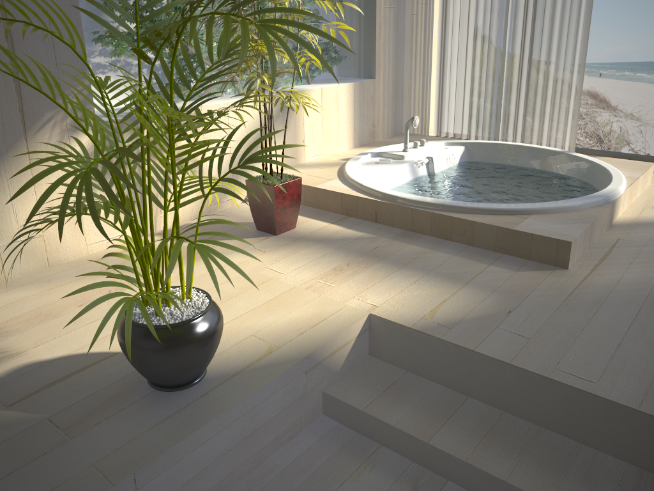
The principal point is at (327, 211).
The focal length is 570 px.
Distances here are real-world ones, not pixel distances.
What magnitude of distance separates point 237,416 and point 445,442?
610 mm

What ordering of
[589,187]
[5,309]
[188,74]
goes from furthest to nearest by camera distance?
1. [589,187]
2. [188,74]
3. [5,309]

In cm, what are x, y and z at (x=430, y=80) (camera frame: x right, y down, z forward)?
(87, -110, 478)

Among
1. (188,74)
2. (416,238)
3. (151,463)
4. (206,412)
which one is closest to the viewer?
(151,463)

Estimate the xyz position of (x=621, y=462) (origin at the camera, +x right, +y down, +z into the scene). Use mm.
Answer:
(816, 695, 1568)

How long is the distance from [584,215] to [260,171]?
5.81ft

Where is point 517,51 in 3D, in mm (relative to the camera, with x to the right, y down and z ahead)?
(1455, -1221, 4316)

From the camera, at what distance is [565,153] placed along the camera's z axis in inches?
145

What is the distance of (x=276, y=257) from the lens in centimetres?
254

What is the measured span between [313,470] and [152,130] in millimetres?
1090

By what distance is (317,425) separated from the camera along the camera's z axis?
1872 millimetres

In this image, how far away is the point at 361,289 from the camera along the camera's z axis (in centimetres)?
222

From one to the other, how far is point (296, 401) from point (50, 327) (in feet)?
3.02

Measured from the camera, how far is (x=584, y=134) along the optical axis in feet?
43.8

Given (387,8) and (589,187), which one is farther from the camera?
(387,8)

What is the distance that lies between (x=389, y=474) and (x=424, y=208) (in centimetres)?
138

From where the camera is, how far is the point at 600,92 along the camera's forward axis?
13.0 meters

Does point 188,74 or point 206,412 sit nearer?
point 206,412

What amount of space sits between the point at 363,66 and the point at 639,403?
306 centimetres

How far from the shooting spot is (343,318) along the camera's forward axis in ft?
6.60

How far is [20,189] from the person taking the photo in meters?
1.14

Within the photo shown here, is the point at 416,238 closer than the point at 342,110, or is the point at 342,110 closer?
the point at 416,238

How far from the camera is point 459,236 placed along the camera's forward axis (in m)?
2.65
